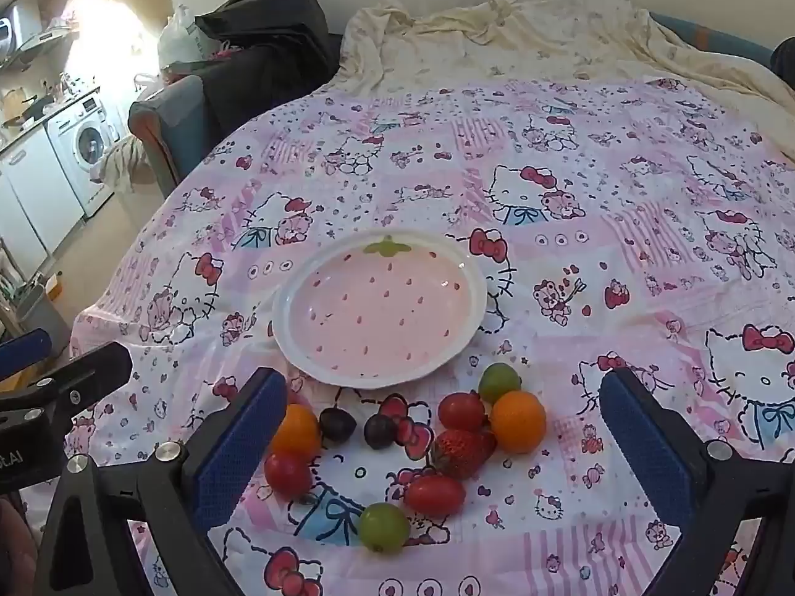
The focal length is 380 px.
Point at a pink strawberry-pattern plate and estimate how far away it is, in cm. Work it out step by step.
Pixel: (377, 310)
Edge pixels: (274, 332), (485, 284)
Apparent size = √((485 - 274)² + (332 - 284)²) = 216 px
True size ≈ 19.8 cm
Distance = focal length · true size / apparent size = 380 · 19.8 / 216 = 34.8 cm
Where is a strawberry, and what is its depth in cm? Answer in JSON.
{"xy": [459, 452], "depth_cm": 21.7}
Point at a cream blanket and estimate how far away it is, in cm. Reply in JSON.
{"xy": [552, 34], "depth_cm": 118.4}
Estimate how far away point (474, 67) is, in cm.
103.3
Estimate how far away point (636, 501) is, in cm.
18.7
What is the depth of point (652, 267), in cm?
34.1
